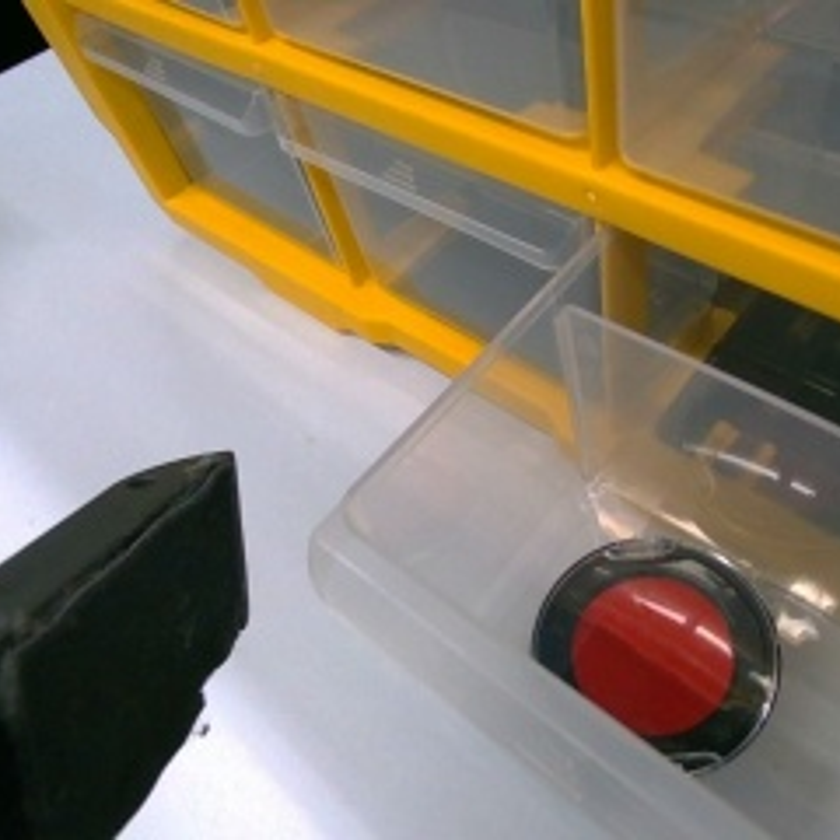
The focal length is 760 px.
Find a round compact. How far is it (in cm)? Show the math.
Pixel: (656, 631)
Opposite edges: (573, 568), (768, 711)
Size in the image = √((768 − 573)² + (711 − 568)²) = 242 px
True size ≈ 5.9 cm
Distance = focal length × true size / size in the image = 760 × 5.9 / 242 = 18.5 cm
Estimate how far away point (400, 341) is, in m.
0.289
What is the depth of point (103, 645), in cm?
6.4
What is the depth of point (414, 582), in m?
0.131
